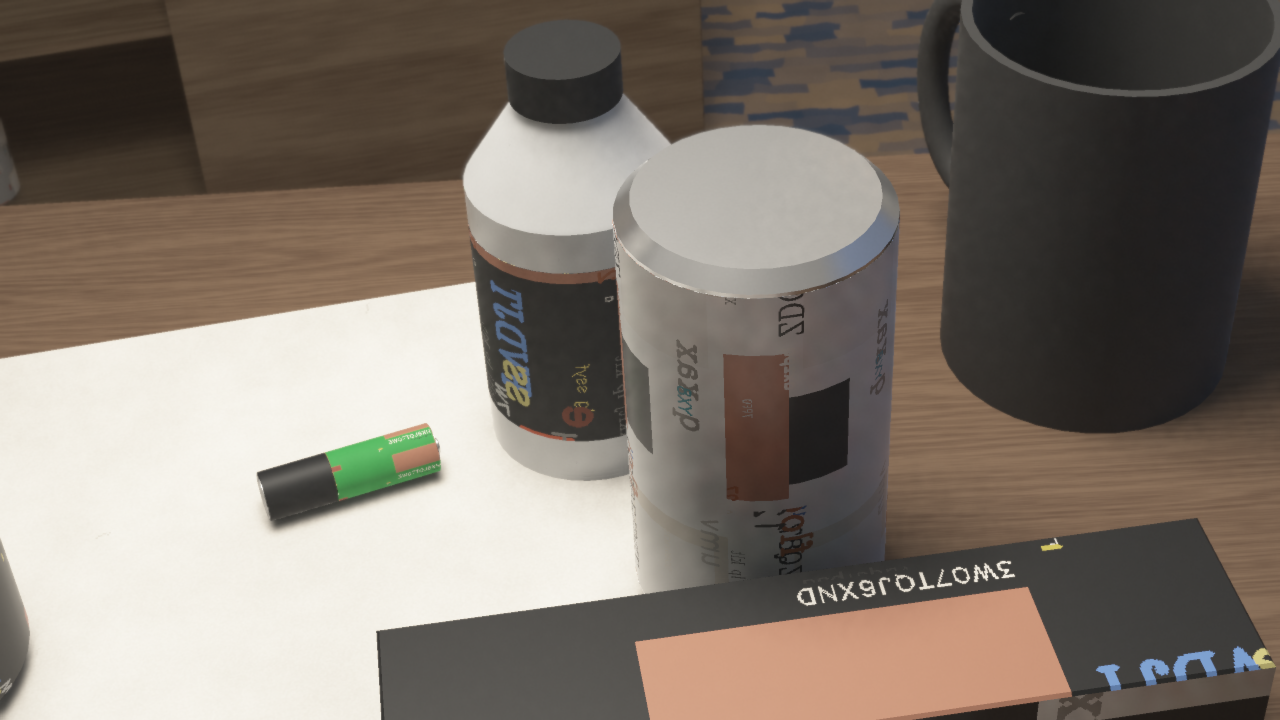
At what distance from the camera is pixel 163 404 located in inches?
23.49

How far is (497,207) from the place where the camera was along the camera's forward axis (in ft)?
1.685

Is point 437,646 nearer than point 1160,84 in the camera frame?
Yes

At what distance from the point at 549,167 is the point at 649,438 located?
0.079m

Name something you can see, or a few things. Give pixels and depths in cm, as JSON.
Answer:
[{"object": "mug", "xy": [1096, 197], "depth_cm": 51.9}, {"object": "bottle", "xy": [556, 249], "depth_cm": 51.1}]

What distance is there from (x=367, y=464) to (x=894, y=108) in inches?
54.42

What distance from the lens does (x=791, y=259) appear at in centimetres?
43.4

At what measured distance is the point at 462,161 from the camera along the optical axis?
1735 mm

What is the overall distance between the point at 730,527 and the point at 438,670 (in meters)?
0.078

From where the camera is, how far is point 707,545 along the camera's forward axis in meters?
0.484

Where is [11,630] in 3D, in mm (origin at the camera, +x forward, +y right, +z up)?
(501, -159, -68)

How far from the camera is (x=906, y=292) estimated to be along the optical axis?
24.62 inches

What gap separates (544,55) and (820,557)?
0.144m

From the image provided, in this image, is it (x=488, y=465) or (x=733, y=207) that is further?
(x=488, y=465)

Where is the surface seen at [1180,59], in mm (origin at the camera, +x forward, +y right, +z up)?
(574, 157, 87)

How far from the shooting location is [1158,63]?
1.902 ft

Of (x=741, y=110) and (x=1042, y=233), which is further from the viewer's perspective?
(x=741, y=110)

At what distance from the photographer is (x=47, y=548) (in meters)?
0.550
